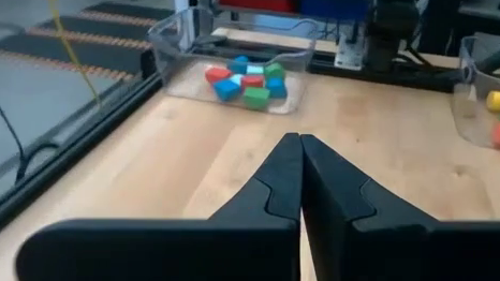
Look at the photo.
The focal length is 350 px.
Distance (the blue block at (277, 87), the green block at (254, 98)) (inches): 1.5
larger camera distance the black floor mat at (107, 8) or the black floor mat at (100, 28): black floor mat at (107, 8)
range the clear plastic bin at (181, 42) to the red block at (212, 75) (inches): 6.1
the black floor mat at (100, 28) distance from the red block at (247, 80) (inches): 117.5
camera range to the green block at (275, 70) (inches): 20.8
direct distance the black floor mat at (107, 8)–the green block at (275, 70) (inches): 141.1
